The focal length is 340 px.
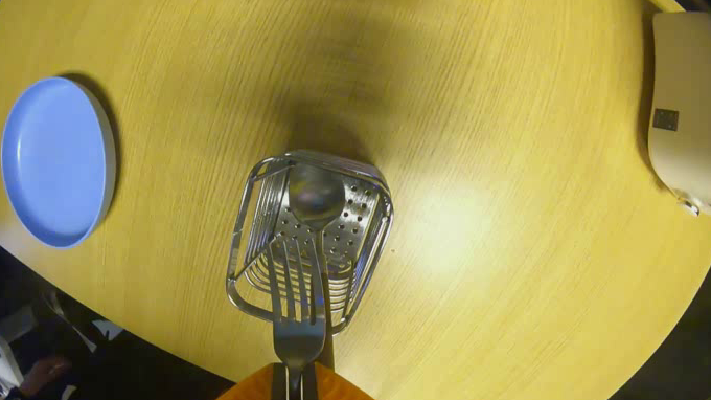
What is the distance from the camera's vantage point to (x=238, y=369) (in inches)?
12.35

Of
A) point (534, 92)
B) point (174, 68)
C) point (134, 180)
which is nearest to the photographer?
point (534, 92)

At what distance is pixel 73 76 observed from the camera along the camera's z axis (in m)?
0.260

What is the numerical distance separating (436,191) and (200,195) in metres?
0.197

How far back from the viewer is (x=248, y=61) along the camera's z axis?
250 mm

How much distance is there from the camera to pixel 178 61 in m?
0.254

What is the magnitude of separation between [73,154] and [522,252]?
17.52 inches

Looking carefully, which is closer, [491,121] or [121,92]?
[491,121]

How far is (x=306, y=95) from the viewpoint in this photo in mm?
252

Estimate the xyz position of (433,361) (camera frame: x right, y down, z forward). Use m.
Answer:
(0.079, 0.169, 0.283)

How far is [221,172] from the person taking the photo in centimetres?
27.1

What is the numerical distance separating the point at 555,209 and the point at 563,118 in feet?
0.270

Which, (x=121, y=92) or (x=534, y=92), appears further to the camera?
(x=121, y=92)

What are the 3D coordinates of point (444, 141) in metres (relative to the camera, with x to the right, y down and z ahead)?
(0.067, -0.050, 0.246)

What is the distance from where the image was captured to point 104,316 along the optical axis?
0.326 metres

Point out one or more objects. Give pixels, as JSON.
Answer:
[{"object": "steel fork", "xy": [298, 307]}, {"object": "rounded wire cutlery holder", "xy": [260, 223]}]

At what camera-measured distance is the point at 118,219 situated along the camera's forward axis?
0.291 m

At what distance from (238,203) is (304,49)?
0.155 m
